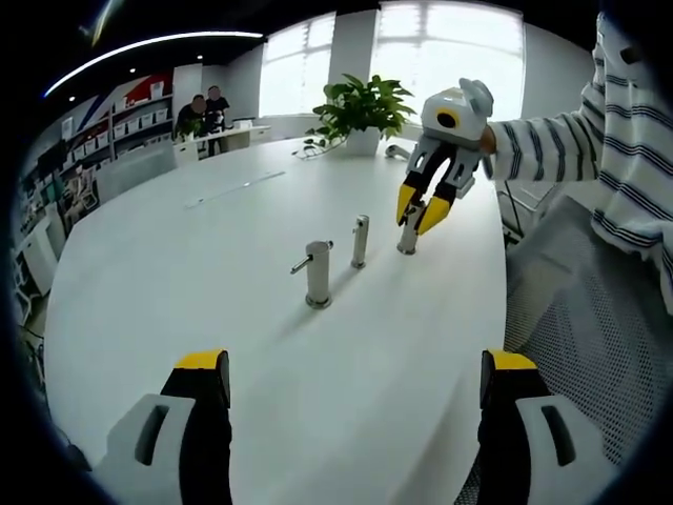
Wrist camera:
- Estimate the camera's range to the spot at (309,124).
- Approx. 282.1 cm.
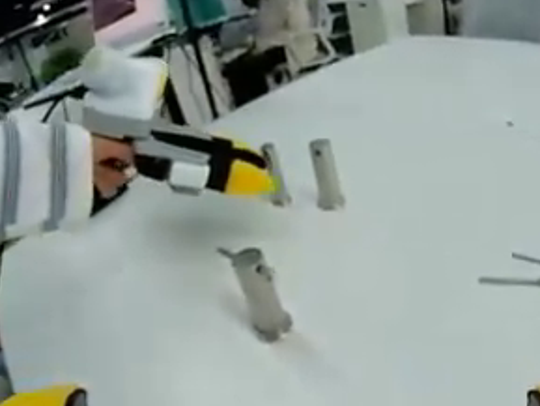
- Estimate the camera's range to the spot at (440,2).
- Approx. 327.3 cm.
